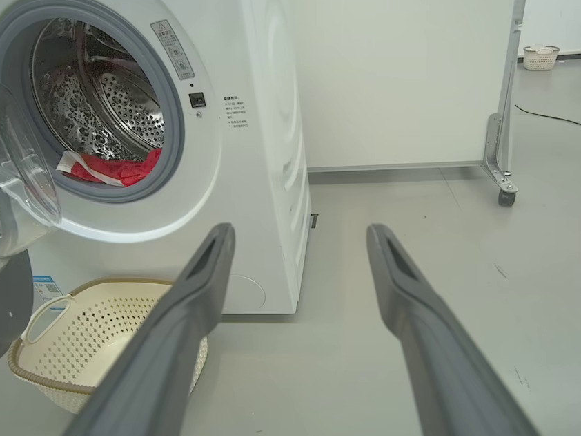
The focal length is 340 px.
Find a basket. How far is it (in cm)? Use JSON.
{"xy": [74, 340], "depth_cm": 63.3}
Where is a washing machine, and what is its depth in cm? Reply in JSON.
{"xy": [260, 134], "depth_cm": 48.8}
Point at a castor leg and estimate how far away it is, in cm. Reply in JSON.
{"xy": [506, 196], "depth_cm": 92.7}
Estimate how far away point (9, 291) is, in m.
0.388
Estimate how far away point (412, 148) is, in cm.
103.9
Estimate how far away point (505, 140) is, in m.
1.002
